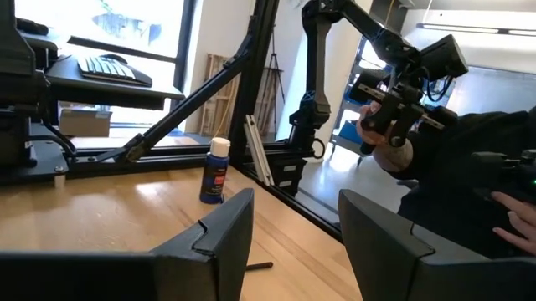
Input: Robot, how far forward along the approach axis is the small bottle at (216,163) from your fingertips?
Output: 26.8 centimeters
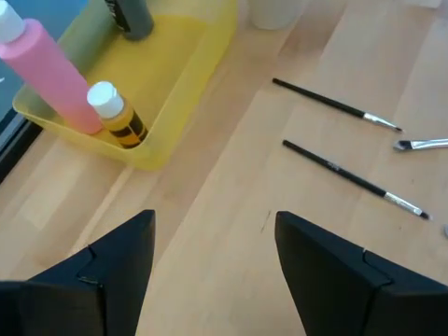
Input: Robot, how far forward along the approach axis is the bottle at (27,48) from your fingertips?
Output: 19.0 centimeters
